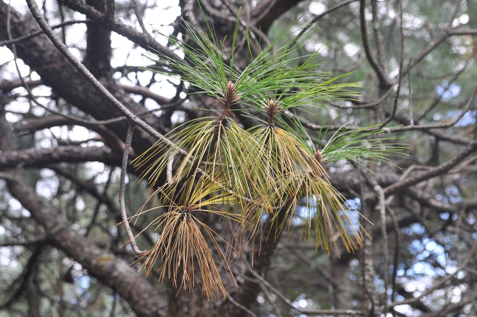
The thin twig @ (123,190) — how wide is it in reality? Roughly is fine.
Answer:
1 centimeter
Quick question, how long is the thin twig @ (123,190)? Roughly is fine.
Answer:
21 centimeters
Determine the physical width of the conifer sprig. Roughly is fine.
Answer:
44 centimeters
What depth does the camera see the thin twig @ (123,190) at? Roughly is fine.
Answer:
80 centimeters
